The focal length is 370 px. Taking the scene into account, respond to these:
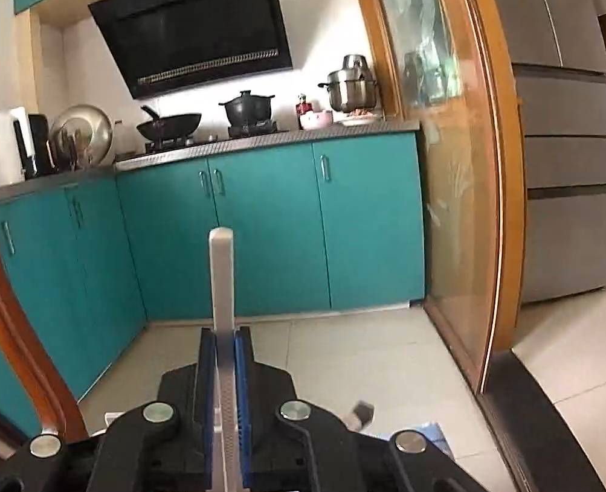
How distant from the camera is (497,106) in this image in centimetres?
77.2

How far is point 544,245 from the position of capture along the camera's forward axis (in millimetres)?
1343

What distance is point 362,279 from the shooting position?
5.120 ft

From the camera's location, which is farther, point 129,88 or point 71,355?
point 129,88

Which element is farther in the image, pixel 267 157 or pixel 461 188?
pixel 267 157

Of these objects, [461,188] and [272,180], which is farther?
[272,180]

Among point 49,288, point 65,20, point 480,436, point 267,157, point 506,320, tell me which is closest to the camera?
point 480,436

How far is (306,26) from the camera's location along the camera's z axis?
173.6 centimetres

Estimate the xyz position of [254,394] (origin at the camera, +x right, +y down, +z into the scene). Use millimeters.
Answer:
(-11, 38, 90)

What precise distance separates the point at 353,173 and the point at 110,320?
1112mm

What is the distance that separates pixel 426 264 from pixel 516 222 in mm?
577

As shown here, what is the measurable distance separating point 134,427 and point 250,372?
36 millimetres

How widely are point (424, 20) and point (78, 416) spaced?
140.7 centimetres

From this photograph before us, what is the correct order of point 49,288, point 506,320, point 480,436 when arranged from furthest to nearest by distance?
point 506,320
point 49,288
point 480,436

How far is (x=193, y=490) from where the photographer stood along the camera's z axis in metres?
0.06

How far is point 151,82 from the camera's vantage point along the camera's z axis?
171.0cm

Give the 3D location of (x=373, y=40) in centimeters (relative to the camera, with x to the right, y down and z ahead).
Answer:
(40.9, -104.0, 169.2)

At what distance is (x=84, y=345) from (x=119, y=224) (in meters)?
0.57

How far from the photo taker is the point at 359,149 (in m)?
1.41

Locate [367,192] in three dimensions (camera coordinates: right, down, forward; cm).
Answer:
(25.7, -20.7, 145.4)

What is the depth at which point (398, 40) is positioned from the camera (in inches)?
56.70

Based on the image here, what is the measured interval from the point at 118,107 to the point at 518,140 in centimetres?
191.9

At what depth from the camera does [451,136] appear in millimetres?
1117
